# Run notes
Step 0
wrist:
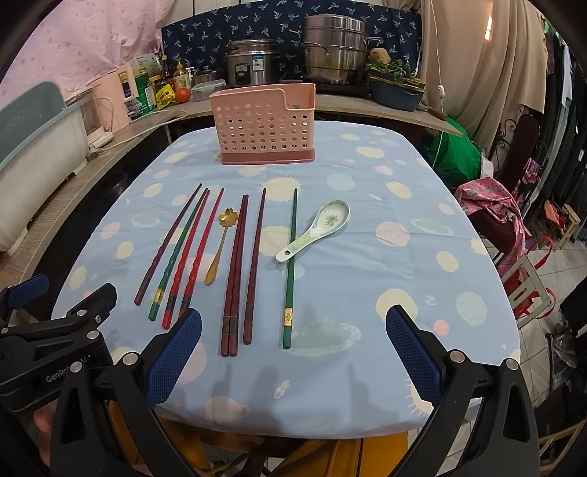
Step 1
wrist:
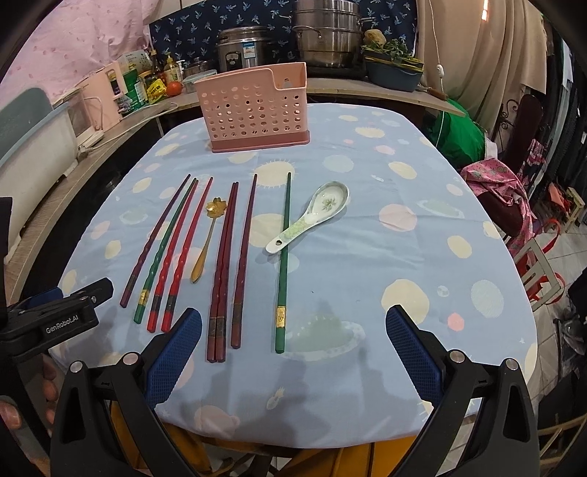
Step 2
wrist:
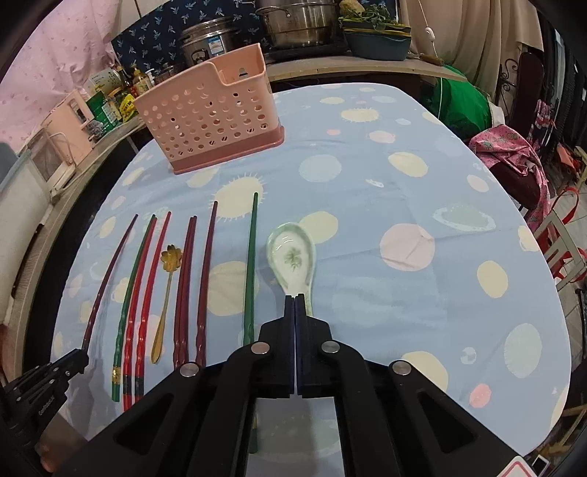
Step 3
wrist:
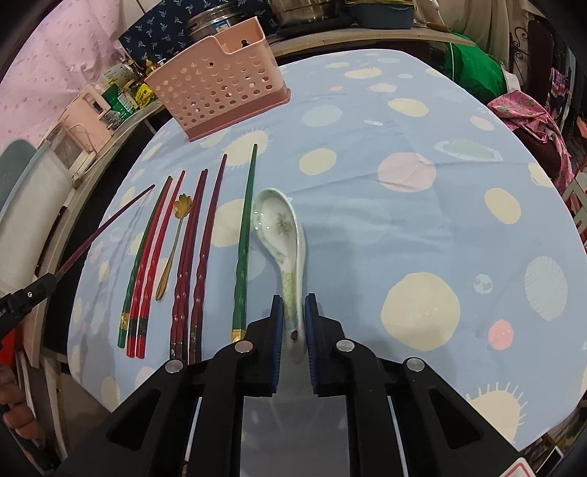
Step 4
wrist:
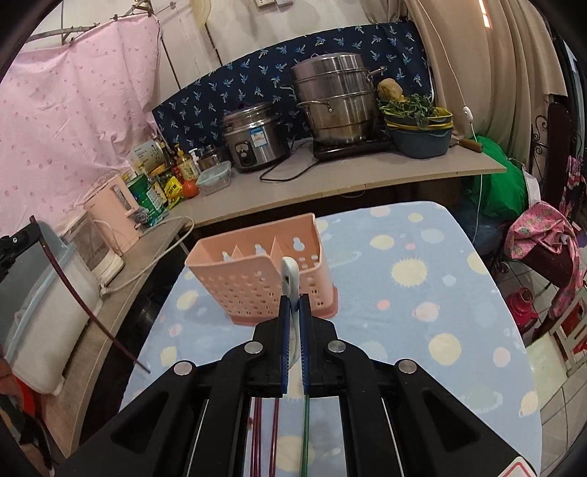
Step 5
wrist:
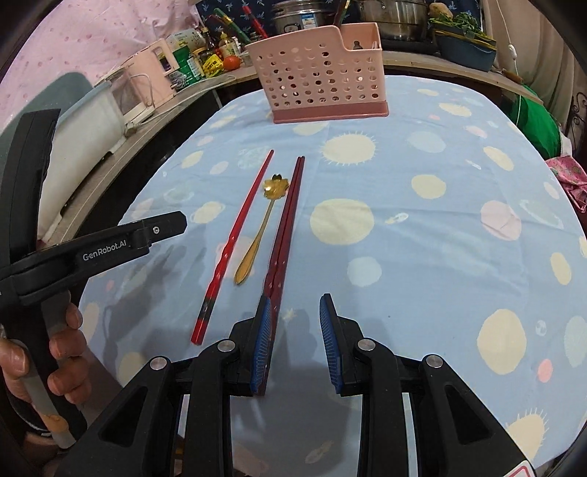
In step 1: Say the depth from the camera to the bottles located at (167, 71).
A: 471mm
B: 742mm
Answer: B
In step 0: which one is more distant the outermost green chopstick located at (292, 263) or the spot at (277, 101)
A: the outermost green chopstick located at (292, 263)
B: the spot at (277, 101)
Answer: B
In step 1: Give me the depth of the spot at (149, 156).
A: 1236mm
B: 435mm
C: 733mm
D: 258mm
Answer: B
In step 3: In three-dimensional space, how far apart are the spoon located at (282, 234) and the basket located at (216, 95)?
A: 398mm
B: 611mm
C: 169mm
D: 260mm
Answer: D
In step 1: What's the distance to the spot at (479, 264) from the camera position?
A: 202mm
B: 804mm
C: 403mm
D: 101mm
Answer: A
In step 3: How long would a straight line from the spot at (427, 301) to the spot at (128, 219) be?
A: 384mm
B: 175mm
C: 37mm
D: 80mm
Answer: A
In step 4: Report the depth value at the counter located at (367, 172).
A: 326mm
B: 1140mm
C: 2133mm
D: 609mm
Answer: D
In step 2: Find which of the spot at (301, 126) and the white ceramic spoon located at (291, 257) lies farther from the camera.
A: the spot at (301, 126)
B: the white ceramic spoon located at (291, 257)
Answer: A
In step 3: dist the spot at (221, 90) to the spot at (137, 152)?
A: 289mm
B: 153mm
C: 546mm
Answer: C
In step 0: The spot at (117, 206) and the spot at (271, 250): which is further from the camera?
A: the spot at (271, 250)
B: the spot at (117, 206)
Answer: B
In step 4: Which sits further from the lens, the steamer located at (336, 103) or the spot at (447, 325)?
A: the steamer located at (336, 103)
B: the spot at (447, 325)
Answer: A
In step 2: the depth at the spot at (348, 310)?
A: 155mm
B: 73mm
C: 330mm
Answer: A
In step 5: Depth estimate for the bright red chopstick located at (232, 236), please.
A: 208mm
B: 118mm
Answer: A
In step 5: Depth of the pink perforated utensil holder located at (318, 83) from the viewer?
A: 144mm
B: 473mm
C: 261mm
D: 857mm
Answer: C
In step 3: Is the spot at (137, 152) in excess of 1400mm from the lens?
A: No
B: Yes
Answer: A
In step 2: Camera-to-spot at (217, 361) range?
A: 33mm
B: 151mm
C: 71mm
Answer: B
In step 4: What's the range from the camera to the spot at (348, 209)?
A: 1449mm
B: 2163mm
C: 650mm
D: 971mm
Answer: C
